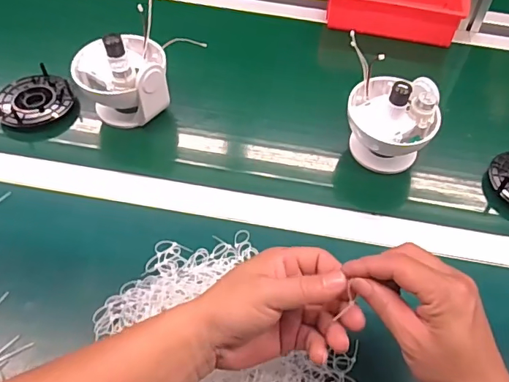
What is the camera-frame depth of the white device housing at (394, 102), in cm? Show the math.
Edges: (354, 31), (354, 159)
True span across the view: about 16.9 cm
Span in the image = 159 - 31 = 128 px
Focal length: about 460 px
Distance from the camera = focal length * true span / span in the image = 460 * 16.9 / 128 = 60.7 cm
